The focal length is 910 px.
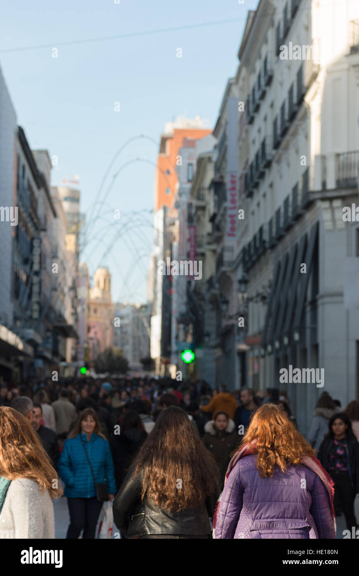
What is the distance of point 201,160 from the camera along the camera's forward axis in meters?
71.4

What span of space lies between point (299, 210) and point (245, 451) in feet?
77.5

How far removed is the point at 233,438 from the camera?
1082 centimetres

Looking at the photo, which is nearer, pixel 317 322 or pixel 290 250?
pixel 317 322

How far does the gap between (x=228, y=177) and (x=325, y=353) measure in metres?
21.2

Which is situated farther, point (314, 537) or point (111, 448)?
point (111, 448)

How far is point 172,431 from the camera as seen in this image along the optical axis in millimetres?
5219

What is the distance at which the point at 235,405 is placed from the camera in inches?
627

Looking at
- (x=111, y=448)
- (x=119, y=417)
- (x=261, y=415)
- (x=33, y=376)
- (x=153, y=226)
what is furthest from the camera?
(x=33, y=376)

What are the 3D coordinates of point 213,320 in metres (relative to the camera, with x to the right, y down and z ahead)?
(2.53, 2.39, 67.19)

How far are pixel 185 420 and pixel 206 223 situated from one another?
2683 inches

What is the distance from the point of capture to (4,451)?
433 centimetres

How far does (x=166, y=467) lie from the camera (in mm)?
5164

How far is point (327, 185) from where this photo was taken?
25094mm

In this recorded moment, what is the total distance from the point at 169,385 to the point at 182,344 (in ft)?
80.9

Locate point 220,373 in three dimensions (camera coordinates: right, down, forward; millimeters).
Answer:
(2656, 5569, 59812)

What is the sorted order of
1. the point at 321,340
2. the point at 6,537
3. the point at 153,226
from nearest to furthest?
the point at 6,537
the point at 321,340
the point at 153,226

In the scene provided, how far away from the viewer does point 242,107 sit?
4562 cm

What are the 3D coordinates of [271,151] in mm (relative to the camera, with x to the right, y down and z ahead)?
(3637, -5391, 36000)

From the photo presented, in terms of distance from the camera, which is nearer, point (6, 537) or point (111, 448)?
point (6, 537)

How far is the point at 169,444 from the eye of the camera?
5.20 metres

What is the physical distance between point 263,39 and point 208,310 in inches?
1196
